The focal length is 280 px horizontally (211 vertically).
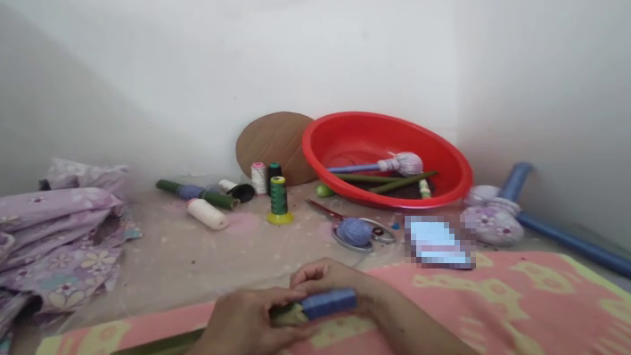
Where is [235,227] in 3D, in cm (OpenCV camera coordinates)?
(-17.3, 13.9, 61.7)

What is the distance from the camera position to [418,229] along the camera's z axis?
613 millimetres

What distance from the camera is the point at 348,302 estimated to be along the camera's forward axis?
1.198ft

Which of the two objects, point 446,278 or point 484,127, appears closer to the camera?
point 446,278

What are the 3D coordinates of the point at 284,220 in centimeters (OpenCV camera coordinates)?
(-7.3, 12.1, 65.7)

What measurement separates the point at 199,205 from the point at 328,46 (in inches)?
27.08

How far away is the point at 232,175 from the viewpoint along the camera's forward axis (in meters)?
0.810

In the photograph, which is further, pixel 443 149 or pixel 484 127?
pixel 484 127

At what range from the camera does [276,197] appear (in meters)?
0.627

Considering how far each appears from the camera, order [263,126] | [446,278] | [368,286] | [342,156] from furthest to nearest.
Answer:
[342,156] → [263,126] → [446,278] → [368,286]

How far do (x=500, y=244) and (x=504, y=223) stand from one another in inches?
2.44

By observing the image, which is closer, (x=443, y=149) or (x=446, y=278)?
(x=446, y=278)

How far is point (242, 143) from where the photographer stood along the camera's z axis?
0.743 m

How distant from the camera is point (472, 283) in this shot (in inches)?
19.34

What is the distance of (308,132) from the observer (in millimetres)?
676

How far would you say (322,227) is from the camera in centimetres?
63.4

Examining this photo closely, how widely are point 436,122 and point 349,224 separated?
2.001 feet

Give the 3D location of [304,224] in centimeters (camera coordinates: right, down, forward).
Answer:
(-2.9, 12.7, 64.6)

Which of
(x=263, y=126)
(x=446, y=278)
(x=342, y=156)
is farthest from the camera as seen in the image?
(x=342, y=156)

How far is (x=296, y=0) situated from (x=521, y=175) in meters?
0.800

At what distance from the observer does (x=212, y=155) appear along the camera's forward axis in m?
0.781

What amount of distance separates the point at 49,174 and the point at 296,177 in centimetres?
60.8

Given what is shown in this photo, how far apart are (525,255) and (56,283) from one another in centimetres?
72.1
